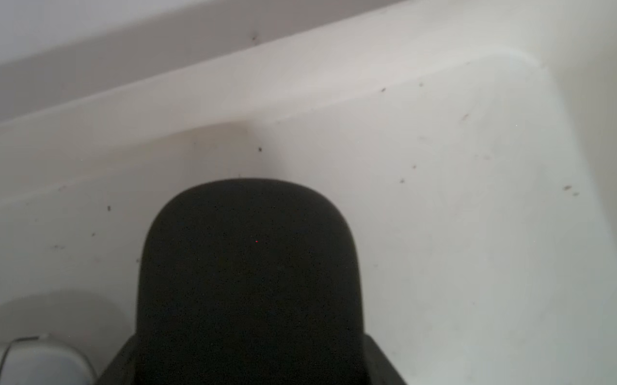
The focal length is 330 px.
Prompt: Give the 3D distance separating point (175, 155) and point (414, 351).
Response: The Euclidean distance from point (175, 155) to point (414, 351) measures 10.5 cm.

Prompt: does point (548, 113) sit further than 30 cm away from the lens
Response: No.

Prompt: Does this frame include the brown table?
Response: No.

